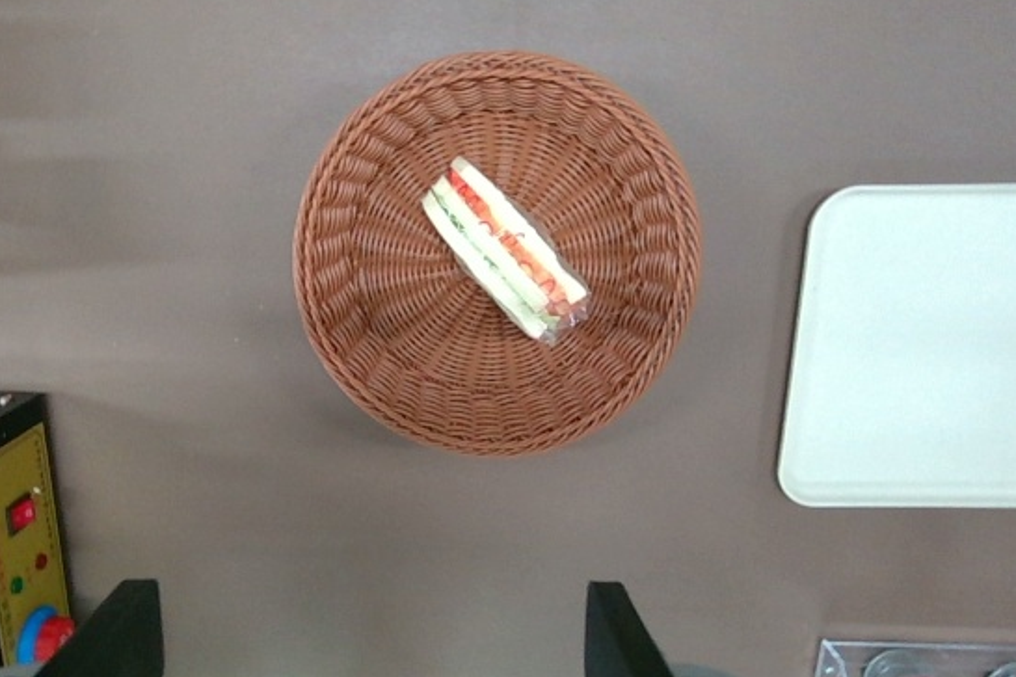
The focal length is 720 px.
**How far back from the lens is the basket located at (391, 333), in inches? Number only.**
22.9

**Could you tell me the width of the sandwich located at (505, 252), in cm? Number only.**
5.2

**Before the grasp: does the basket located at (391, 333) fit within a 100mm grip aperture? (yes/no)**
no

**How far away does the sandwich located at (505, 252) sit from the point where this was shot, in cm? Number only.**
47.6

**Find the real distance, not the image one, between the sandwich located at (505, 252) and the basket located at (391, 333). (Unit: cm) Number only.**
14.2

